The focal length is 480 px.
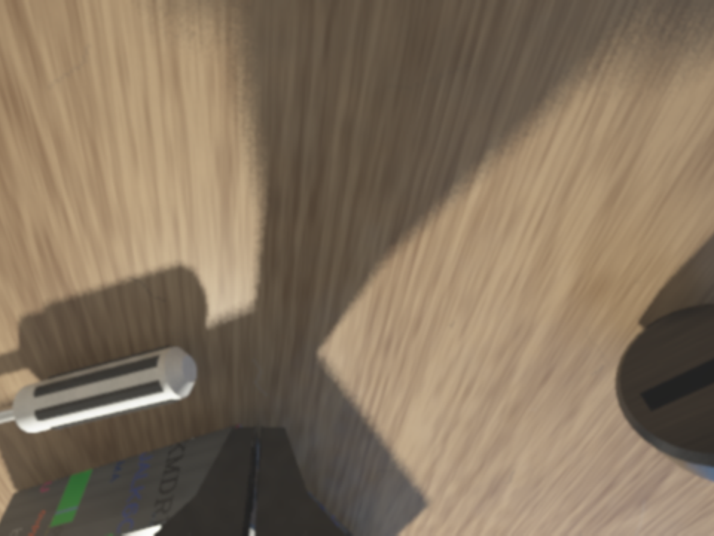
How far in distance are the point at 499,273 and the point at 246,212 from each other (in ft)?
0.197

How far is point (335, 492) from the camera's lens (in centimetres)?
17.6

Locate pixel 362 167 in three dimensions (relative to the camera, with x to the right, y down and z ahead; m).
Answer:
(0.001, -0.020, 0.096)

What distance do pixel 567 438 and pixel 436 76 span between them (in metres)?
0.127

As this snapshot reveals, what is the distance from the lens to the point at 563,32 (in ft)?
0.273

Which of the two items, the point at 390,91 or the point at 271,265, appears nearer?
the point at 390,91

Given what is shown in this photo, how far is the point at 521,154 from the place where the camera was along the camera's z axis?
0.317 ft

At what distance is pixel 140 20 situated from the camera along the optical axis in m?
0.076

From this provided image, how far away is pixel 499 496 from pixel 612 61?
0.504ft

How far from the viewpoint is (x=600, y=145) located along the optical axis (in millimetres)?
97

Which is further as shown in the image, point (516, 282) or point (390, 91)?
point (516, 282)

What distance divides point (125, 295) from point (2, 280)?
2.9 centimetres

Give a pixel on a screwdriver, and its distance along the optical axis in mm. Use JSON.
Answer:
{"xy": [70, 398], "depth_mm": 117}

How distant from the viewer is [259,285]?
0.369ft

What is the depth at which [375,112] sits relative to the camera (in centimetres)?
8.9

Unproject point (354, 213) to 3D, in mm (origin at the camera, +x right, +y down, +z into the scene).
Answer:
(-1, -12, 102)

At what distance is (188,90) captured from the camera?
3.28 inches
